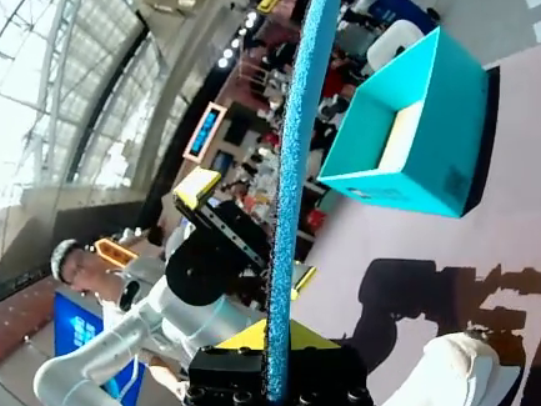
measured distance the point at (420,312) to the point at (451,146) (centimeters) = 25
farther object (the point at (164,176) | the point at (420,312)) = point at (164,176)
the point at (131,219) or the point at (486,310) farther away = point at (131,219)
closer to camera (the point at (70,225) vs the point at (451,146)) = point at (451,146)
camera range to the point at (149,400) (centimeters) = 185
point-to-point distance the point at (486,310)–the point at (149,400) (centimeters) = 284
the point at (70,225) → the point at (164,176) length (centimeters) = 301
